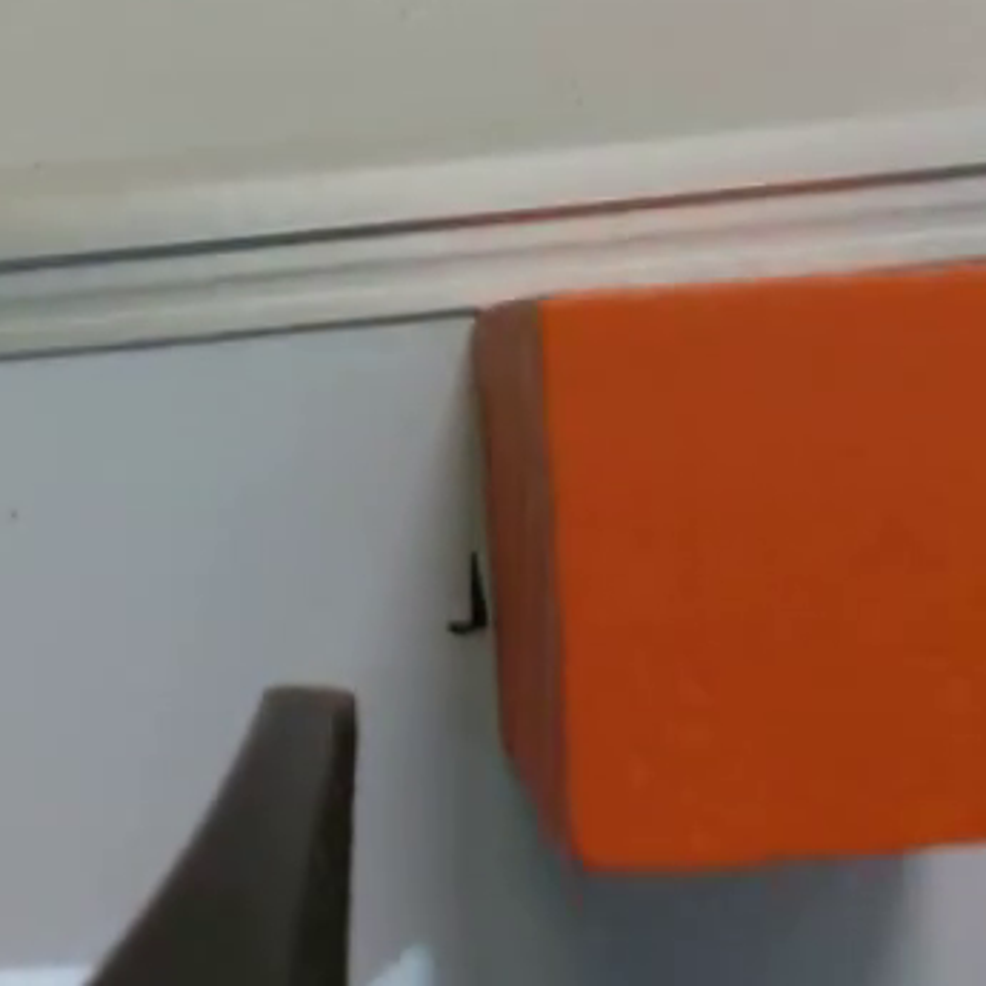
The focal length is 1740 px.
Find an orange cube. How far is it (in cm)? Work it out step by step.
Location: (807, 521)
Edges: (788, 281), (833, 853)
Size in pixels = √((833 - 788)² + (853 - 281)²) = 574 px
Physical size ≈ 4.7 cm
Depth = focal length × physical size / size in pixels = 1740 × 4.7 / 574 = 14.2 cm
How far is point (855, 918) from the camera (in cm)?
19.7
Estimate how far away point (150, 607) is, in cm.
19.4
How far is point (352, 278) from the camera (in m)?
0.197
